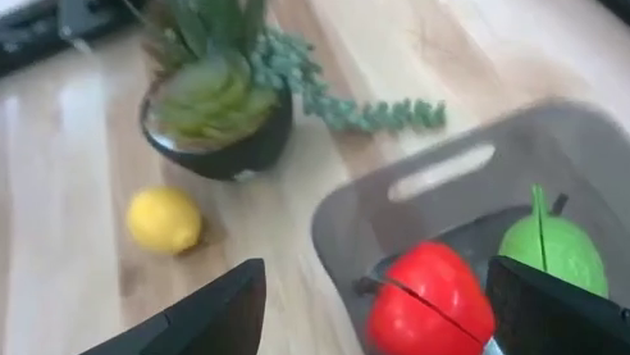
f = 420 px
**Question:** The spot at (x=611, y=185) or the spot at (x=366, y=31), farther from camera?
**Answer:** spot at (x=366, y=31)

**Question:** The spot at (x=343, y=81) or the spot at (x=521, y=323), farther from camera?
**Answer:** spot at (x=343, y=81)

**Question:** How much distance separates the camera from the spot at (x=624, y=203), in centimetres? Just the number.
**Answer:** 22.6

